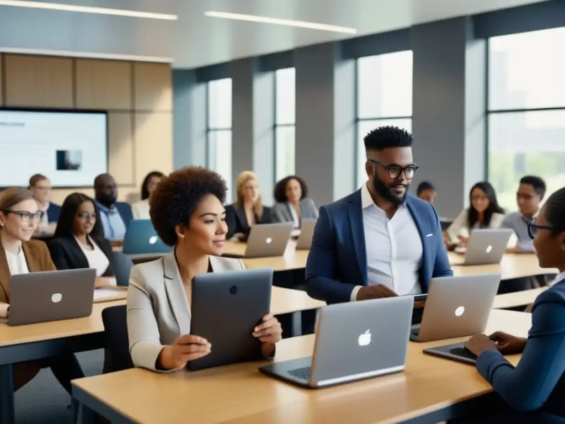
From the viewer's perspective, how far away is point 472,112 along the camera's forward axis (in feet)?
27.2

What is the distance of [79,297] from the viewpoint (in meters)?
3.19

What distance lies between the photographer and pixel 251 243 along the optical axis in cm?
557

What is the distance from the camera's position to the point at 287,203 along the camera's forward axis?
752 centimetres

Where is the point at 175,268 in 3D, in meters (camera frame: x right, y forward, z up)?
(-0.35, 2.45, -0.19)

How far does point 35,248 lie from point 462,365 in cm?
217

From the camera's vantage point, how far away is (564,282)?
78.5 inches

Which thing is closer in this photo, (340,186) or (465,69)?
(465,69)

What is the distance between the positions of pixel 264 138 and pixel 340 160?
1.96 meters

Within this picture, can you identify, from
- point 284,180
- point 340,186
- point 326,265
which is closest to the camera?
point 326,265

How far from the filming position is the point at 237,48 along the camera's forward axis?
10.3m

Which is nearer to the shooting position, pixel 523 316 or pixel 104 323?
pixel 104 323

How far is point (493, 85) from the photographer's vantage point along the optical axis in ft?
27.4

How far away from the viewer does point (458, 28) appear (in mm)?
8172

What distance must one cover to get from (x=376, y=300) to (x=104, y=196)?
18.1ft

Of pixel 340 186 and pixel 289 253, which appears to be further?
pixel 340 186

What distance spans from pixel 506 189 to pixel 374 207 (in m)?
5.85

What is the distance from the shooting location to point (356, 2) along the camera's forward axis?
7.04m

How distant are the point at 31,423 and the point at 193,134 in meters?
9.53

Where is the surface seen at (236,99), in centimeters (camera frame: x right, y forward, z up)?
(-74, 1182, 180)

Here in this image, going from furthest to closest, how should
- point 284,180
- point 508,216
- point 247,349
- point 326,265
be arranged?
point 284,180, point 508,216, point 326,265, point 247,349

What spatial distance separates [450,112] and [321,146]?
2.24m

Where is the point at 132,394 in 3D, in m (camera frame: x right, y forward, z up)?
(-0.42, 2.05, -0.51)
